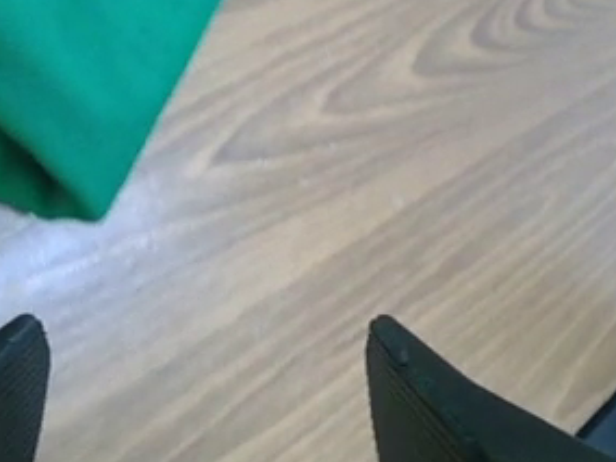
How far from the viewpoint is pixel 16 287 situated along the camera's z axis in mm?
190

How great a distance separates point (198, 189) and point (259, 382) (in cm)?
6.1

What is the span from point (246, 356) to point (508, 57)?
162 mm

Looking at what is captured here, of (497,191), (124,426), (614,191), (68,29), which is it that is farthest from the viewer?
(614,191)

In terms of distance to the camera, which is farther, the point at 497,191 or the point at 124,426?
the point at 497,191

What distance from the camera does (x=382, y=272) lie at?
28.4 cm

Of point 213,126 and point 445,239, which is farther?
point 445,239

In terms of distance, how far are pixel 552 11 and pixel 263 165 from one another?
6.56 inches

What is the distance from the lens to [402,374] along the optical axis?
11.4 cm

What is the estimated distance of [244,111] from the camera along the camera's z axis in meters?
0.23

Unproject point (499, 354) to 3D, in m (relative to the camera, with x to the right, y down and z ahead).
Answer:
(0.075, 0.049, 0.340)

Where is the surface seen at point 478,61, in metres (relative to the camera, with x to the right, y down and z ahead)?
(0.061, -0.061, 0.314)

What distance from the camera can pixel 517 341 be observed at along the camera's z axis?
0.35 meters

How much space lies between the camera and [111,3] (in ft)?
0.56

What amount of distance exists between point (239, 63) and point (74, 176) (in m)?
0.08

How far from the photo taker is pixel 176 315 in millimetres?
224

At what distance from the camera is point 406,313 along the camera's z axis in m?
0.29

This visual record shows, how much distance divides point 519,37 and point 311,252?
0.440 ft

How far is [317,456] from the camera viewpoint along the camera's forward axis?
269mm

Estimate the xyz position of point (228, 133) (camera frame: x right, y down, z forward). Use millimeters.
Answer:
(-22, -27, 231)

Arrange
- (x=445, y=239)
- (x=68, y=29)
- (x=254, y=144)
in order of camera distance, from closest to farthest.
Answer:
(x=68, y=29) < (x=254, y=144) < (x=445, y=239)

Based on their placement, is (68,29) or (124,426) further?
(124,426)
